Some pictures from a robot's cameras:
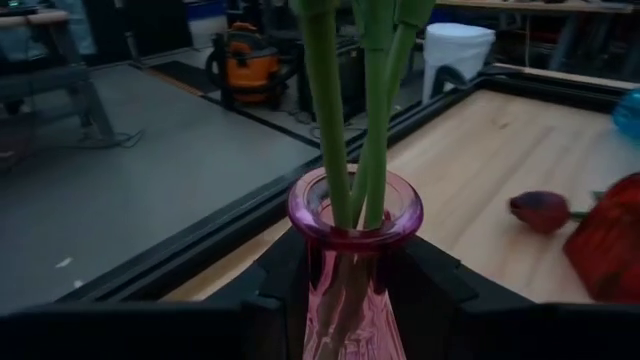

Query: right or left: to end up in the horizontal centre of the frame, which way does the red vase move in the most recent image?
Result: Left
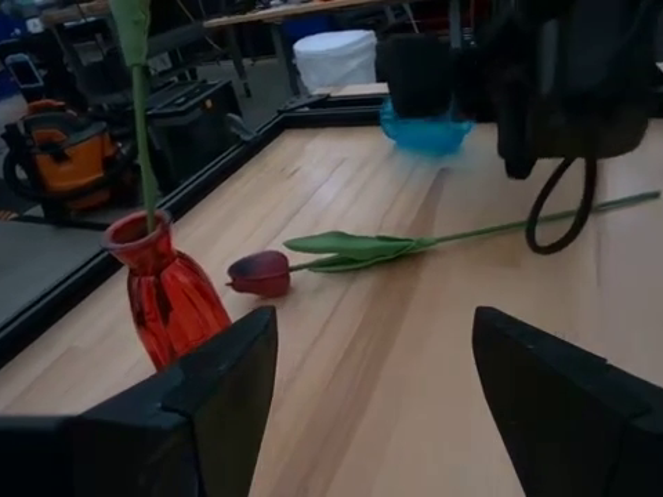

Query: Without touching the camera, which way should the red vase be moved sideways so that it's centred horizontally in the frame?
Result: Right
